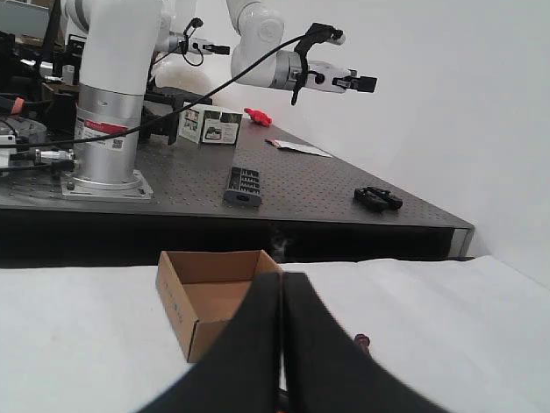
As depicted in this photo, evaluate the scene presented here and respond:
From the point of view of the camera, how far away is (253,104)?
197.9 centimetres

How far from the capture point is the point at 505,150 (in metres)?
0.922

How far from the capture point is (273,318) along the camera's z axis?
0.302 feet

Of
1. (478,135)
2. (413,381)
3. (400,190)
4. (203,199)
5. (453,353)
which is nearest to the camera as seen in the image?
(413,381)

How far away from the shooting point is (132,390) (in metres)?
0.402

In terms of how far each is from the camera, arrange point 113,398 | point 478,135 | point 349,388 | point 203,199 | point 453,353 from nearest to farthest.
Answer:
point 349,388, point 113,398, point 453,353, point 203,199, point 478,135

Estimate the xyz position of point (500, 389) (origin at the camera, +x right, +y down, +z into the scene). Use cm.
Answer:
(26.4, 21.4, 52.3)

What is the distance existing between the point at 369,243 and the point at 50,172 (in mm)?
589

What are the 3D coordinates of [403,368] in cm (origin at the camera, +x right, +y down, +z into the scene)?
(15.0, 19.0, 52.1)

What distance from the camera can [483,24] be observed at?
954 mm

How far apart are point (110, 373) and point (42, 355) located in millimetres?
68

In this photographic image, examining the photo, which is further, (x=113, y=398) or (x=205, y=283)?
(x=205, y=283)

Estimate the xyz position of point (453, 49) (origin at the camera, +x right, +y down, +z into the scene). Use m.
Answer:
(0.425, -0.374, 1.022)

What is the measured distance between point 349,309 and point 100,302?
0.329 m

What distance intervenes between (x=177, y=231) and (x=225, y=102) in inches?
67.03

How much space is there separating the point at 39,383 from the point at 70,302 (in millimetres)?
123

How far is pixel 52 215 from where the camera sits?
595mm

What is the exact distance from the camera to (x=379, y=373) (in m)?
0.073

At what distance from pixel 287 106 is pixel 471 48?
0.826m

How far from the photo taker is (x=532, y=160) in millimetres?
872

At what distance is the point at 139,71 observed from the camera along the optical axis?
64.1cm

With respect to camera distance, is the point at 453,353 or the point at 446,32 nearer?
the point at 453,353
